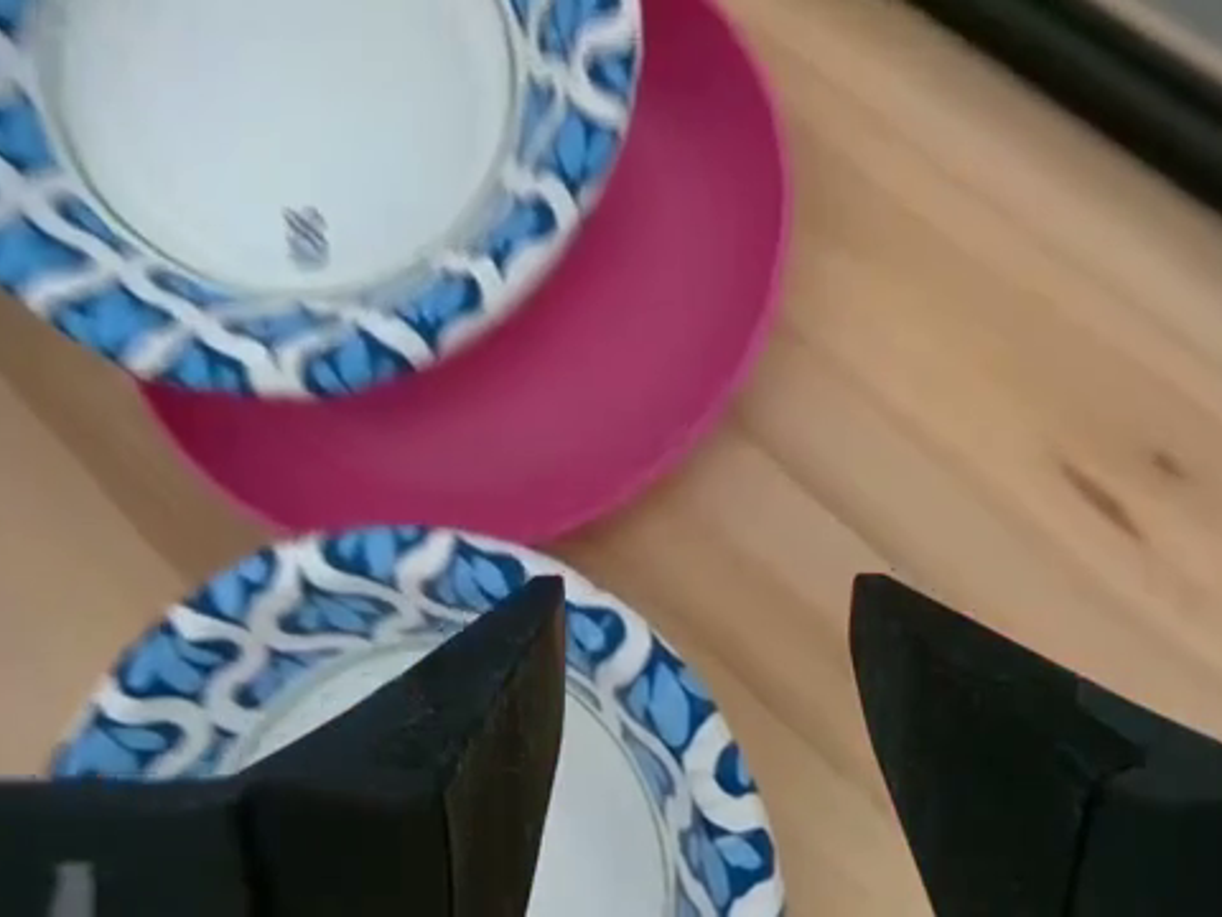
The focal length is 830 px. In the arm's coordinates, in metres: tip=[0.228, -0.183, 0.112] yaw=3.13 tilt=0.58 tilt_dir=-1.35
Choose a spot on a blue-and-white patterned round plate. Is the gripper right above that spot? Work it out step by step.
Blue-and-white patterned round plate: at (602, 785)
Going straight down, the gripper lands at: (745, 616)
Gap right in the picture ~ -0.039 m
Gap up in the picture ~ -0.045 m
Picture right, in the arm's axes = (cos(yaw), sin(yaw)) = (cos(3.13), sin(3.13)) = (-1.000, 0.012)
Picture up, in the arm's axes = (-sin(yaw), cos(yaw)) = (-0.012, -1.000)
Move = gap right * picture right + gap up * picture up = -0.039 * (-1.000, 0.012) + (-0.045) * (-0.012, -1.000) = (0.040, 0.045) m
Goal = tip + move = (0.228, -0.183) + (0.040, 0.045) = (0.268, -0.138) m
Distance to move = sqrt(0.040**2 + 0.045**2) = 0.060 m
Lined up (within 0.02 m)? 0.060 >= 0.02, so no
